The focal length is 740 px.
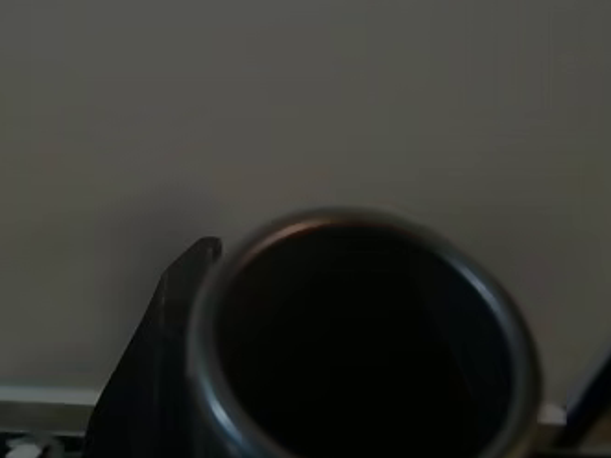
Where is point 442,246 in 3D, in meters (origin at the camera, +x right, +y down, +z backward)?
(0.012, 0.002, -0.069)

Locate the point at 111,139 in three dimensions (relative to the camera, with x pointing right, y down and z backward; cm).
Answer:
(-10.6, -4.9, -39.3)

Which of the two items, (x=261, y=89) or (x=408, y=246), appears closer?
(x=408, y=246)

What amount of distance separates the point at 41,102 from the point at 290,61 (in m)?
0.131

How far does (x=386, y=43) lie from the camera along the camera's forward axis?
1.122ft

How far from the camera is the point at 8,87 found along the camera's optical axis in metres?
0.360

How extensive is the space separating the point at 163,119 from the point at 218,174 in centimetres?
5.1

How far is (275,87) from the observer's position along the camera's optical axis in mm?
363

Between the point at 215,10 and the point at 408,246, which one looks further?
the point at 215,10

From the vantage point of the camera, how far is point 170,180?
420 mm

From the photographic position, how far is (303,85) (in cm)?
36.3

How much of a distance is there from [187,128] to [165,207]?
0.071 meters

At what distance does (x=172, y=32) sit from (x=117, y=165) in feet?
0.340

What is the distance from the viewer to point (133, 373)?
0.077 meters

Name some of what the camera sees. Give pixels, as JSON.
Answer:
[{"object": "dark tube", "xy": [360, 388]}]

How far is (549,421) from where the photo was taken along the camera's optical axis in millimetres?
682

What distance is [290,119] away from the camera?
14.97 inches
